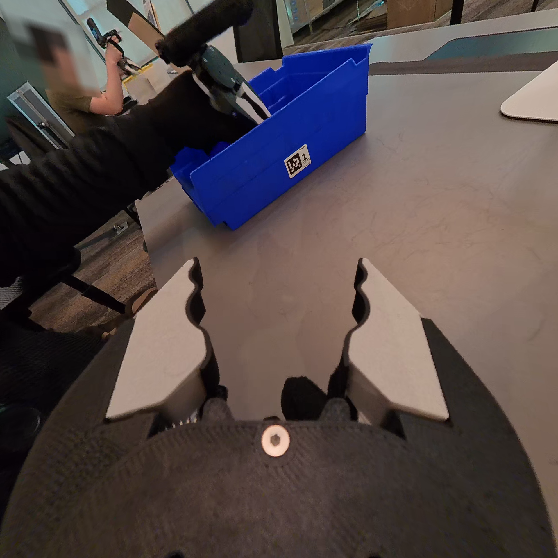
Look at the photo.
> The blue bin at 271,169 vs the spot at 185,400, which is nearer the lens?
the spot at 185,400
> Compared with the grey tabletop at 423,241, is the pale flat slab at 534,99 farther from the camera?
yep
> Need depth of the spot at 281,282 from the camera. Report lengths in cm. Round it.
about 26 cm
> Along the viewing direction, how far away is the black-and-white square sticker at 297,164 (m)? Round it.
about 0.34 m
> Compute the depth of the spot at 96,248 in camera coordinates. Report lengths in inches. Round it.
about 92 in
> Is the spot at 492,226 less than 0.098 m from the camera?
nope
